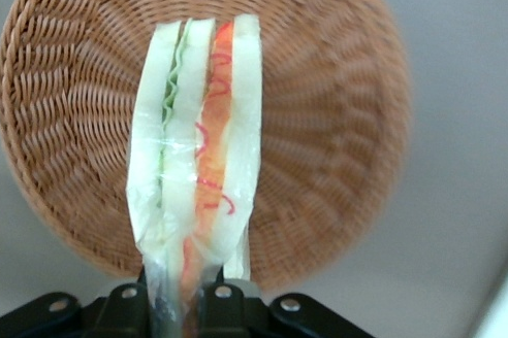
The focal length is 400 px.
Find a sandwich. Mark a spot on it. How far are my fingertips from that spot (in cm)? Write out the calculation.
Where the fingertips would meet: at (188, 260), depth ≈ 16.3 cm
Sandwich: at (194, 178), depth ≈ 13.5 cm
Forward = object depth − fingertip depth = 13.5 − 16.3 = -2.8 cm
Right of the fingertips ≈ 0.4 cm
Down from the fingertips ≈ -3.7 cm
Total distance = √(forward² + right² + down²) = √((-2.8)² + 0.4² + (-3.7)²) = 4.7 cm
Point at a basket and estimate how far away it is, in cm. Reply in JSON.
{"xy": [319, 85], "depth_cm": 30.5}
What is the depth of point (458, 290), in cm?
35.7
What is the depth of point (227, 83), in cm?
14.9
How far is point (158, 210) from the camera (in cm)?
13.2
